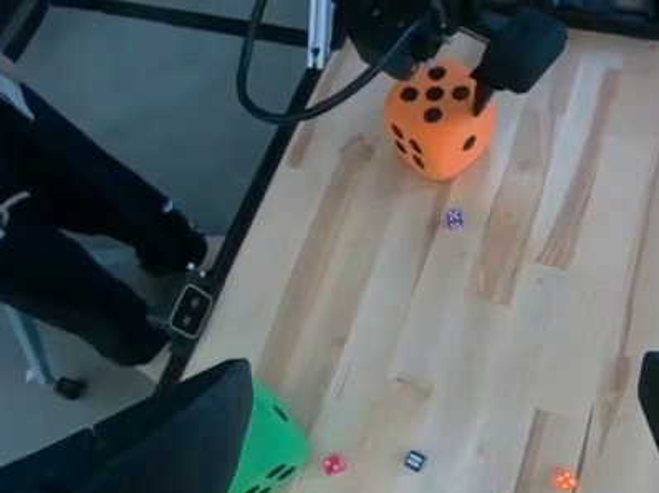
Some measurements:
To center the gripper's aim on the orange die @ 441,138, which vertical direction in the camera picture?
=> Up
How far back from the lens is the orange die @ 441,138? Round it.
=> About 47cm
